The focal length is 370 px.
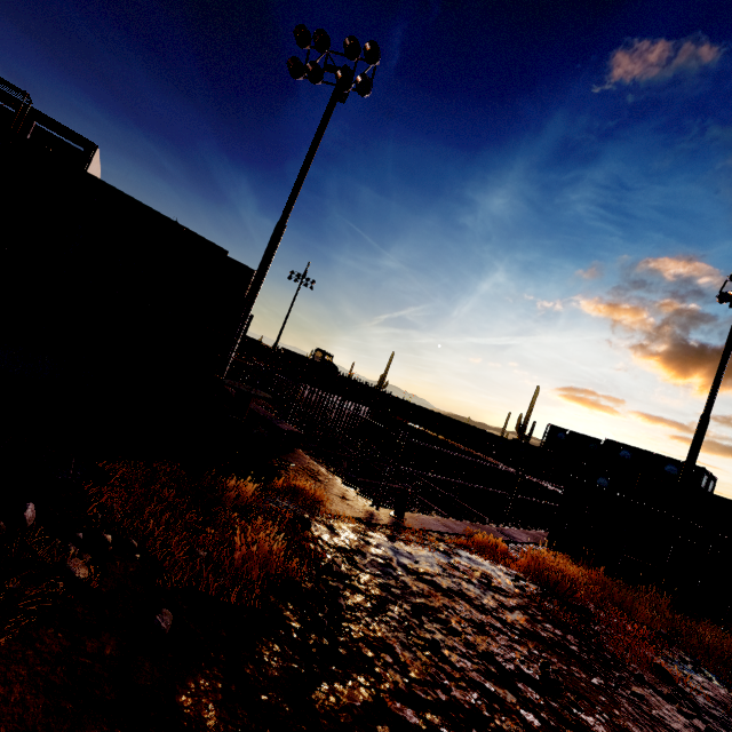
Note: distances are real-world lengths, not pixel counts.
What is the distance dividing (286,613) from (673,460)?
1279 inches

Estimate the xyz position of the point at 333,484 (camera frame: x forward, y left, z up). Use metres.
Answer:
(6.56, 0.58, -2.12)

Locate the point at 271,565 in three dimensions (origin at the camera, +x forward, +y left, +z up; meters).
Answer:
(3.11, 0.80, -1.70)

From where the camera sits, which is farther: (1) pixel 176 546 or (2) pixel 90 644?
(1) pixel 176 546

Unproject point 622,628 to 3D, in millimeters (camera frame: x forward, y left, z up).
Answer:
(4828, -3387, -3463)

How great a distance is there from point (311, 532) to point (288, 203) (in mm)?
10558

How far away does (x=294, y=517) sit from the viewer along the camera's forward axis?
4082 millimetres

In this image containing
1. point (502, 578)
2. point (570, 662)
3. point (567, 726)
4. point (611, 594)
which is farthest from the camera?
point (611, 594)

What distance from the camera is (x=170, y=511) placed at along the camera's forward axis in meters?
3.47

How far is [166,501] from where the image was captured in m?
3.67

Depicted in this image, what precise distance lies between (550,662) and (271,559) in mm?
2907

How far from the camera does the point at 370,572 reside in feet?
12.8

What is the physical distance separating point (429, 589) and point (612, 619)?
3083mm

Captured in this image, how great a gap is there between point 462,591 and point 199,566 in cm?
308

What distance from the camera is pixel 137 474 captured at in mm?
4062

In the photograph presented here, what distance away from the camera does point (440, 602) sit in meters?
3.90

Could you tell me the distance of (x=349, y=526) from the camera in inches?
192

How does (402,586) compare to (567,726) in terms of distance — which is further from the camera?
(402,586)

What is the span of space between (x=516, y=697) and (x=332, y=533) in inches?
88.8

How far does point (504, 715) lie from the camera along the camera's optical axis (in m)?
2.63

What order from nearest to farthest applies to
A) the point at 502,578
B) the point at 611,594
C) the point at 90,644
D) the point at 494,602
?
the point at 90,644 < the point at 494,602 < the point at 502,578 < the point at 611,594

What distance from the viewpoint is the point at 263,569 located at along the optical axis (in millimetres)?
3162

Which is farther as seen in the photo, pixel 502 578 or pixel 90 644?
pixel 502 578
